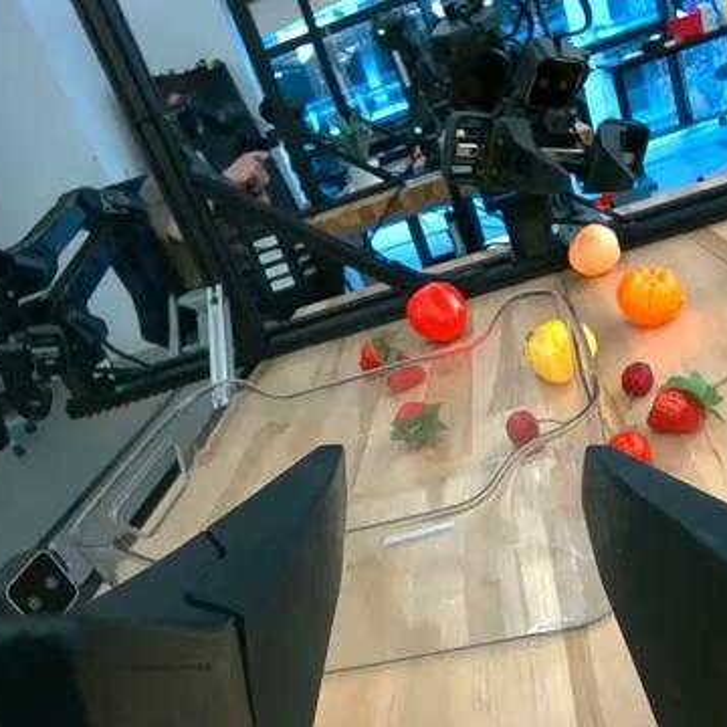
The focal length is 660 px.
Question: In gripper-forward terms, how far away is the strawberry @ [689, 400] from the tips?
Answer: 0.258 m

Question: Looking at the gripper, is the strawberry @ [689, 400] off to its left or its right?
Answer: right

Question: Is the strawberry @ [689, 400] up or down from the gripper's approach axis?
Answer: down

